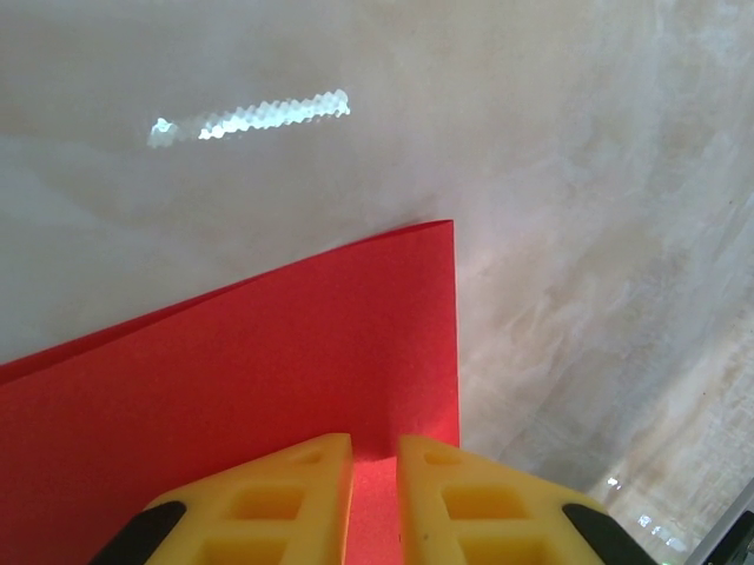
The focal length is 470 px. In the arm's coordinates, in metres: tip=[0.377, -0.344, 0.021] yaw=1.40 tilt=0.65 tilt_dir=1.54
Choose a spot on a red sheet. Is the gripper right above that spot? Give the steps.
Red sheet: pixel (333, 341)
Spot straight below the gripper: (366, 448)
Gap right in the image: about -0.007 m
Gap up in the image: about 0.026 m
Image right, in the arm's axes = (cos(yaw), sin(yaw)) = (cos(1.40), sin(1.40)) = (0.170, 0.985)
Image up, in the arm's axes = (-sin(yaw), cos(yaw)) = (-0.985, 0.170)
Move = gap right * image right + gap up * image up = -0.007 * (0.170, 0.985) + 0.026 * (-0.985, 0.170) = (-0.027, -0.002) m
New position = tip + move = (0.377, -0.344) + (-0.027, -0.002) = (0.350, -0.346) m
Length of the move = sqrt((-0.027)^2 + (-0.002)^2) = 0.027 m
Lined up (within 0.02 m)? 0.027 >= 0.02, so no
